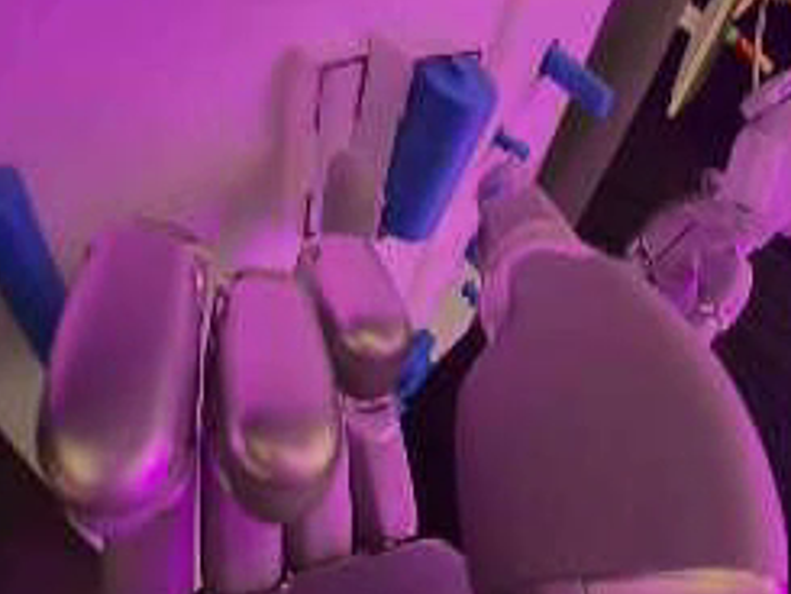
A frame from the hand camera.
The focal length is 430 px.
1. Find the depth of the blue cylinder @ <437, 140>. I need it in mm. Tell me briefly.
Along the camera's viewing axis, the blue cylinder @ <437, 140> is 148 millimetres out.
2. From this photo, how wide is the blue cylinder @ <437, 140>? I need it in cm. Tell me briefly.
A gripper closing on the blue cylinder @ <437, 140> needs an opening of about 3.0 centimetres.
